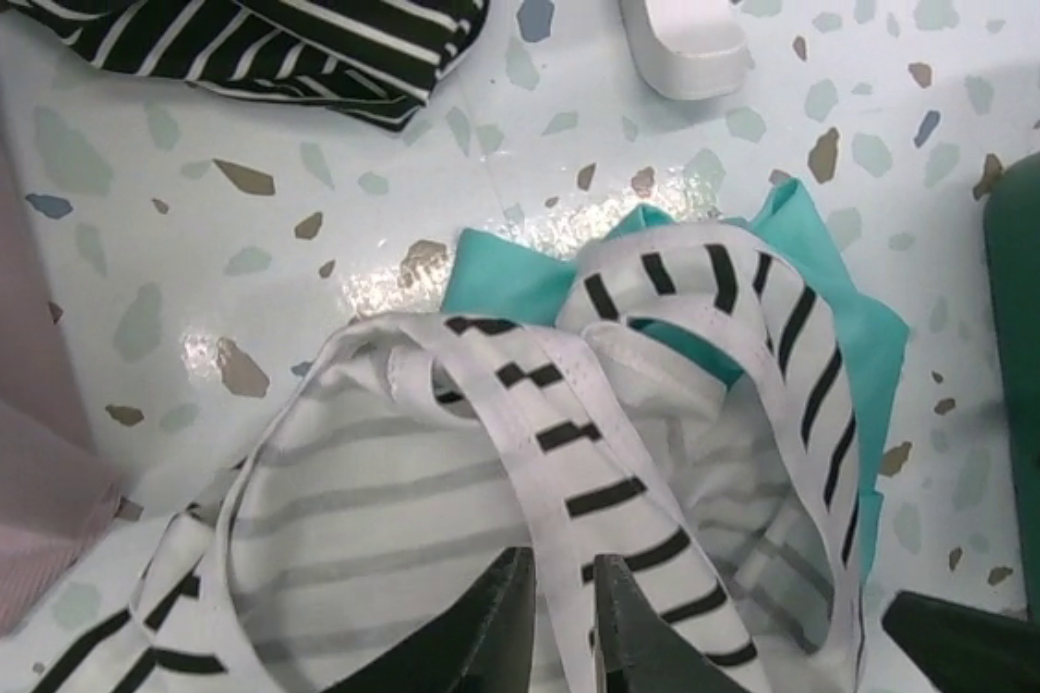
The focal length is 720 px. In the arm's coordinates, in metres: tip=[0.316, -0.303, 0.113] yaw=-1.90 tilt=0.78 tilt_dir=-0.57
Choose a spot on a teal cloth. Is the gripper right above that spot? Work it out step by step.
Teal cloth: pixel (503, 278)
Where the gripper would land: (541, 539)
Gap right in the image ~ -0.002 m
Gap up in the image ~ 0.071 m
Image right, in the arm's axes = (cos(yaw), sin(yaw)) = (cos(-1.90), sin(-1.90)) = (-0.323, -0.946)
Image up, in the arm's axes = (-sin(yaw), cos(yaw)) = (0.946, -0.323)
Move = gap right * image right + gap up * image up = -0.002 * (-0.323, -0.946) + 0.071 * (0.946, -0.323) = (0.068, -0.021) m
New position = tip + move = (0.316, -0.303) + (0.068, -0.021) = (0.384, -0.324) m
Distance to move = sqrt(0.068**2 + (-0.021)**2) = 0.071 m
Lined up (within 0.02 m)? 0.071 >= 0.02, so no
